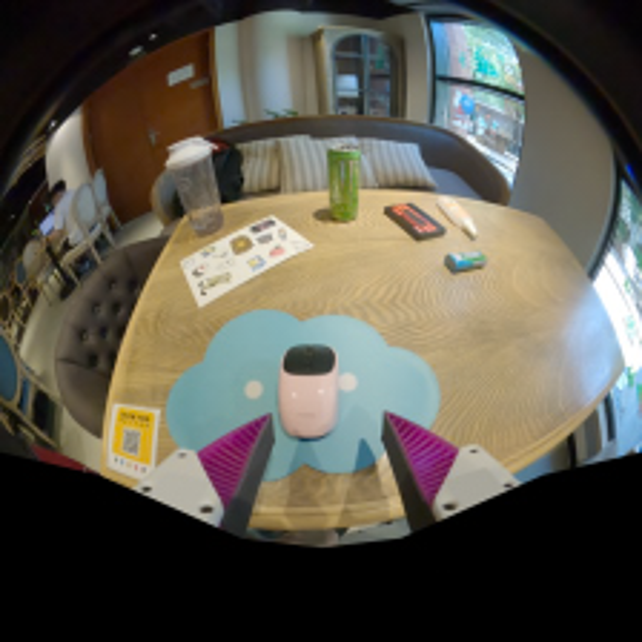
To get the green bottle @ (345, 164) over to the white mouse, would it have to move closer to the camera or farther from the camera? closer
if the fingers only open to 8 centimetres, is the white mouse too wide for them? no
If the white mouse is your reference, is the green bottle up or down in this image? up
